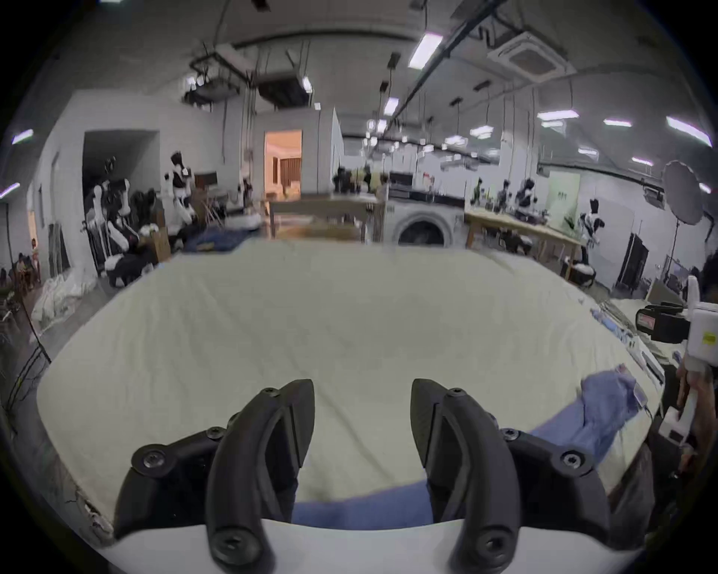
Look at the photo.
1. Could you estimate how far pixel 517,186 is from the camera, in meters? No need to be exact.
Roughly 4.8m.
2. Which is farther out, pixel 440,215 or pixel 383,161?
Pixel 383,161.
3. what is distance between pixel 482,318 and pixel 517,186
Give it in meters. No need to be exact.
Roughly 6.9m.
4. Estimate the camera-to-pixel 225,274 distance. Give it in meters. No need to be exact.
Roughly 0.6m.
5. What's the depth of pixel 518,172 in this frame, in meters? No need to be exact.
Roughly 4.6m.
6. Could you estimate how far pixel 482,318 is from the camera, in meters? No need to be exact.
Roughly 0.5m.
